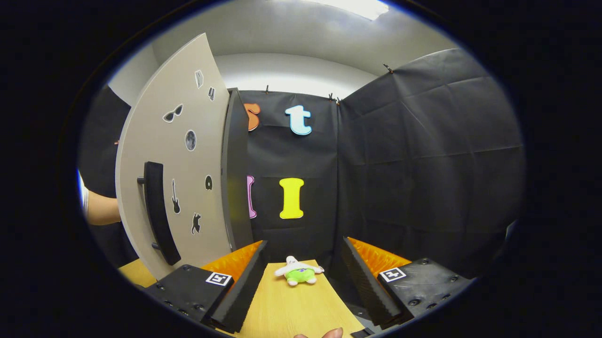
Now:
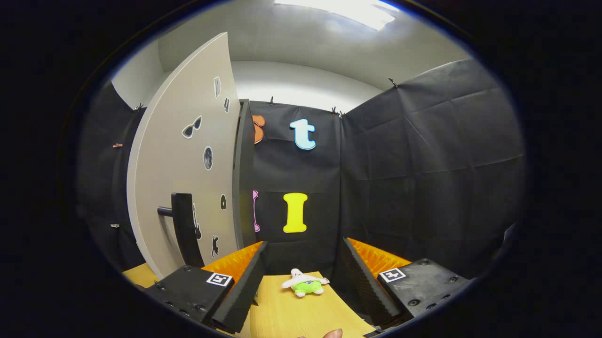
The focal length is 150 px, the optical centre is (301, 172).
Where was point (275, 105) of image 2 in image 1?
[271, 93]
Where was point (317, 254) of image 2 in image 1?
[314, 241]
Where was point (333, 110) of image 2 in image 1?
[330, 96]
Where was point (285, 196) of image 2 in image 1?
[281, 181]
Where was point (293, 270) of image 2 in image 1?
[288, 258]
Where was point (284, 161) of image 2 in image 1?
[280, 147]
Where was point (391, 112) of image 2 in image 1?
[387, 97]
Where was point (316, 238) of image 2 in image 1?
[313, 224]
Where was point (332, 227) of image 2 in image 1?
[330, 214]
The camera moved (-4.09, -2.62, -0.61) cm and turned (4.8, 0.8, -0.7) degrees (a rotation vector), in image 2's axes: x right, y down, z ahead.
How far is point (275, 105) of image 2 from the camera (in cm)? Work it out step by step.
Same point in image 1: (271, 93)
Lens distortion: too large to triangulate
Depth ≈ 103.8 cm
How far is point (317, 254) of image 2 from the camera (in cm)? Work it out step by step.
Same point in image 1: (314, 241)
Lens distortion: too large to triangulate
Depth ≈ 100.6 cm
